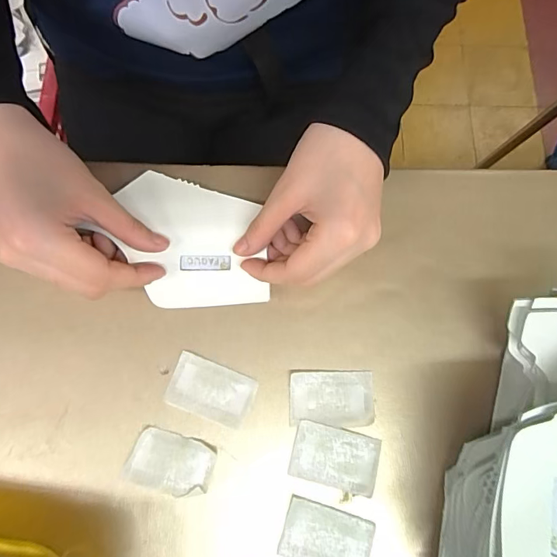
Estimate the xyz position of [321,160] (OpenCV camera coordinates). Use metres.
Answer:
(0.025, -0.069, 0.238)

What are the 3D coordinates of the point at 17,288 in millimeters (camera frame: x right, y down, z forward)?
(-180, 7, 281)

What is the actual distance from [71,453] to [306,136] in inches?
9.70

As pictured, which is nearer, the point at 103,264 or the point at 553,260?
the point at 103,264

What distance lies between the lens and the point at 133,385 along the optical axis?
0.876 feet

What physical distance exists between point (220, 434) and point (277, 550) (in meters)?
0.076

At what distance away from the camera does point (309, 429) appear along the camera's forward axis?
0.862ft

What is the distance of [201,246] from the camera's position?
284 mm

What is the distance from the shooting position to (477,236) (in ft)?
0.997

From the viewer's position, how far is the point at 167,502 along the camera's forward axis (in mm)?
251

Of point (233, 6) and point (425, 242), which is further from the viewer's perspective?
point (425, 242)

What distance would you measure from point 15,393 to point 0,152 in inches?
5.93

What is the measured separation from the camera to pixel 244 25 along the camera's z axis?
0.888ft

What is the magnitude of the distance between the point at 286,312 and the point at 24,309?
18.0 cm

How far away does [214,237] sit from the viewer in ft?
0.939

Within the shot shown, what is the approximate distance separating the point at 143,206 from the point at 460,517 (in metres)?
0.274

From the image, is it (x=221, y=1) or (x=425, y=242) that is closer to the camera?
(x=221, y=1)

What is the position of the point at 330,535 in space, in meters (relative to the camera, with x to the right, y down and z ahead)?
(0.032, 0.158, 0.250)

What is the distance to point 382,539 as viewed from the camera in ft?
0.819

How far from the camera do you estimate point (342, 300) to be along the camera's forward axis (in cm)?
28.4

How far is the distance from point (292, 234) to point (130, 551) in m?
0.222
